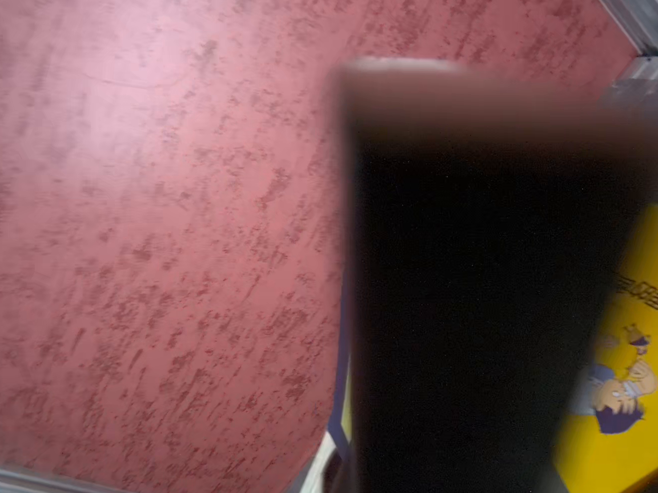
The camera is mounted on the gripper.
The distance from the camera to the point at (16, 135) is 48.2 centimetres.
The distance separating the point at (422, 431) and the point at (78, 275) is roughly 63.4 centimetres.
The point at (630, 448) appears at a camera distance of 20.8 centimetres.
